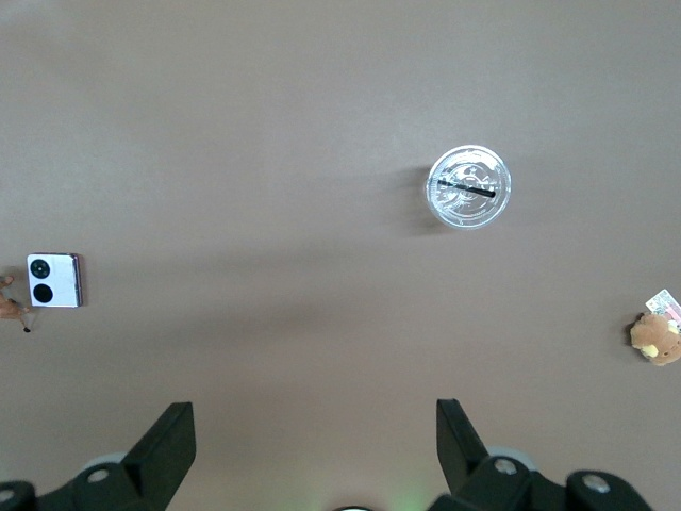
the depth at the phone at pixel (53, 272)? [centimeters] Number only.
65.1
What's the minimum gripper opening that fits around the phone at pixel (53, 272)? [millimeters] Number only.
83
